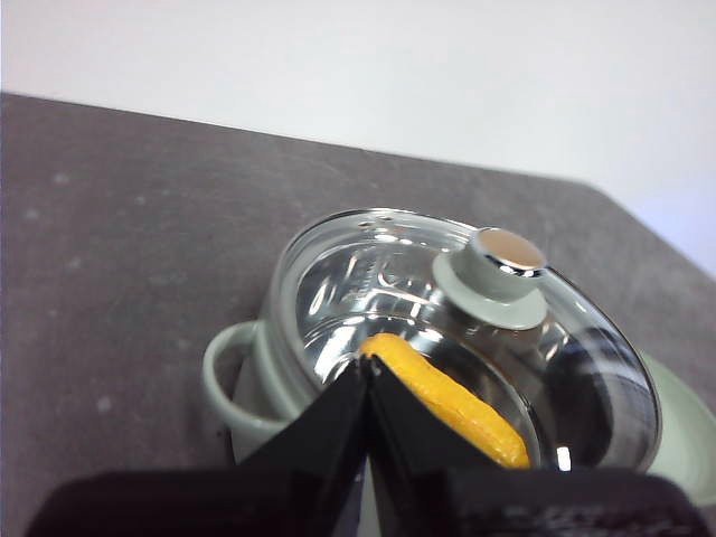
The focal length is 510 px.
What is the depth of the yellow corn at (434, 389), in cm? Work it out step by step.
Real size ≈ 12.3 cm
Opposite edges: (368, 339), (530, 462)
Size in pixels = sqrt((530 - 368)^2 + (462 - 339)^2) = 203 px
Depth = focal length * real size / size in pixels = 510 * 12.3 / 203 = 30.9 cm
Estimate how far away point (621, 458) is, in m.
0.27
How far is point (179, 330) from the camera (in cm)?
41.8
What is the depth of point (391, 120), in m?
0.83
